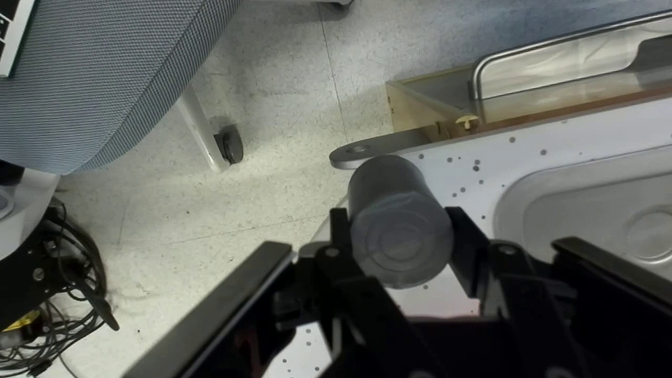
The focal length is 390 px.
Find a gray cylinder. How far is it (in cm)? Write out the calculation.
Pixel: (402, 227)
Opposite edges: (351, 226), (447, 215)
Size in pixels = sqrt((447 - 351)^2 + (226 - 215)^2) = 97 px
Real size: about 3.6 cm
Depth = focal length * real size / size in pixels = 390 * 3.6 / 97 = 14.5 cm
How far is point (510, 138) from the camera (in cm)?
18.8
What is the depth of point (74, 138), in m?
0.335
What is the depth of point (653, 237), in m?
0.265
